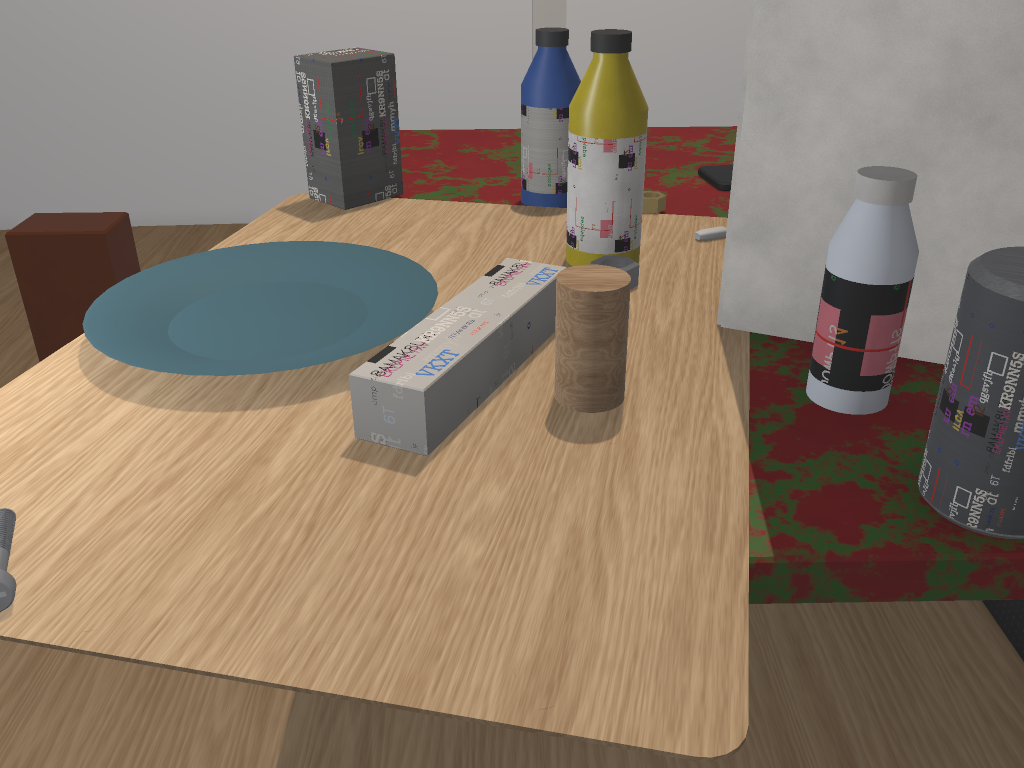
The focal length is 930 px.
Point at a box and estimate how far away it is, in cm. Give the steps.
Pixel: (350, 126)
Endpoints: (343, 49), (360, 205)
Span in the image = √((360 − 343)² + (205 − 49)²) = 157 px
Physical span ≈ 14.1 cm
Depth = focal length × physical span ÷ span in the image = 930 × 14.1 ÷ 157 = 83.5 cm
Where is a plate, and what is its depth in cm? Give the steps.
Pixel: (260, 308)
Endpoints: (83, 326), (437, 290)
Span in the image = √((437 − 83)² + (326 − 290)²) = 356 px
Physical span ≈ 23.2 cm
Depth = focal length × physical span ÷ span in the image = 930 × 23.2 ÷ 356 = 60.6 cm
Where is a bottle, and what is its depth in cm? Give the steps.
Pixel: (606, 155)
Endpoints: (605, 255), (609, 29)
Span in the image = √((609 − 605)² + (255 − 29)²) = 226 px
Physical span ≈ 16.4 cm
Depth = focal length × physical span ÷ span in the image = 930 × 16.4 ÷ 226 = 67.5 cm
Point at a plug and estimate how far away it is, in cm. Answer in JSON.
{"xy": [711, 233], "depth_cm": 79.2}
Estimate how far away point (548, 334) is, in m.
0.620
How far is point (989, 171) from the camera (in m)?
0.527
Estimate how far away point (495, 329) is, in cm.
54.1
